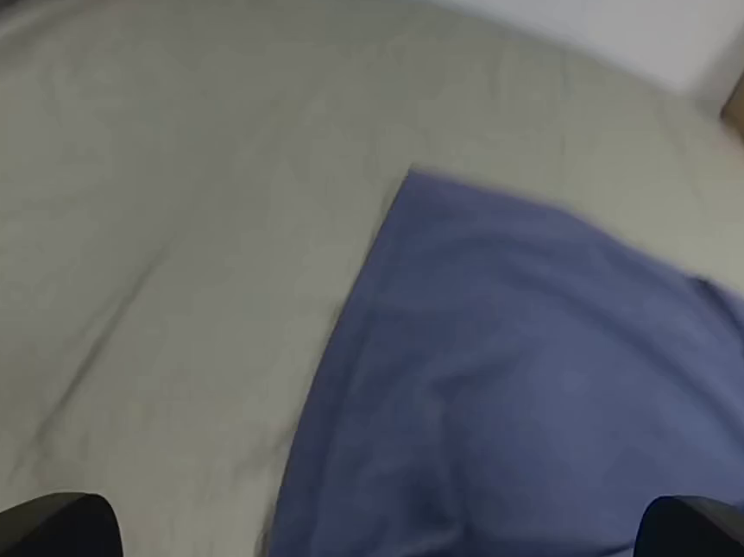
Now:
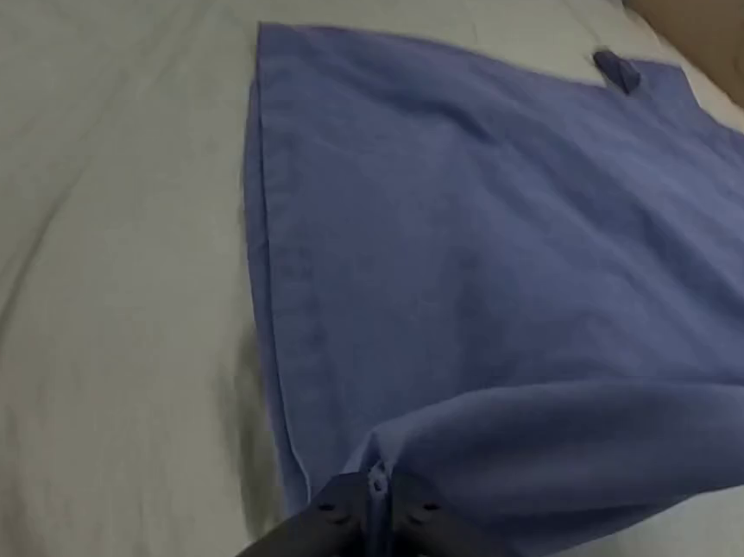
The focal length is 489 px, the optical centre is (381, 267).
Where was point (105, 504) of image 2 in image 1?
[148, 519]
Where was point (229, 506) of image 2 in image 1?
[244, 552]
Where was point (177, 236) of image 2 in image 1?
[251, 314]
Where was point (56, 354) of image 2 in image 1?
[134, 392]
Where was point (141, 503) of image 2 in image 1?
[176, 524]
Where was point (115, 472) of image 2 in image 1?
[161, 496]
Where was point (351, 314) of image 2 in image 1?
[381, 411]
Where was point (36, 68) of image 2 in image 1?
[154, 126]
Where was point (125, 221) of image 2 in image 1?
[210, 291]
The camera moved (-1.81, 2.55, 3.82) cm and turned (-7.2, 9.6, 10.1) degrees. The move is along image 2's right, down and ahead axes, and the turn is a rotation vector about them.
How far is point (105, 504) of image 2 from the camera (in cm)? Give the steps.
Same point in image 1: (148, 519)
Lens distortion: too large to triangulate
Depth ≈ 14.2 cm
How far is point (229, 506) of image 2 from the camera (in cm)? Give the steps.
Same point in image 1: (244, 552)
Lens distortion: too large to triangulate
Depth ≈ 15.5 cm
